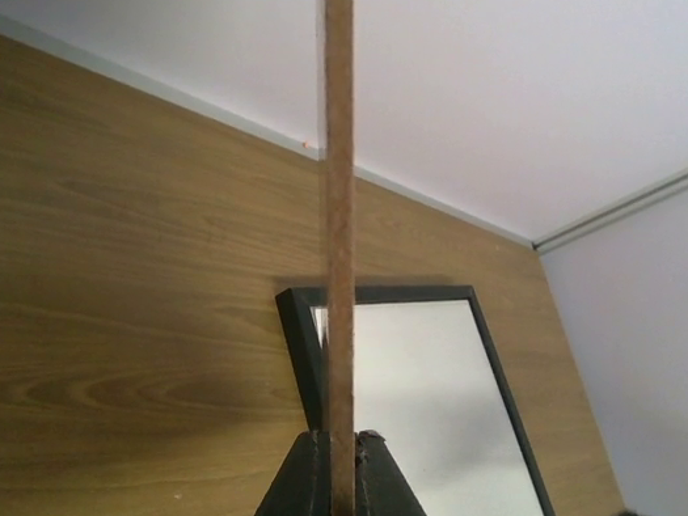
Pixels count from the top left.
Of the point at (291, 406) and the point at (248, 108), the shallower in depth is the point at (291, 406).
When the point at (625, 368) and the point at (181, 256) are compared by distance to the camera, the closer is the point at (181, 256).
A straight line from the point at (181, 256) to the point at (625, 368) would be 85.1 cm long.
The range from the camera to the point at (655, 400) is 89.7 cm.
The range from the camera to the point at (233, 0) is 46.5 cm.
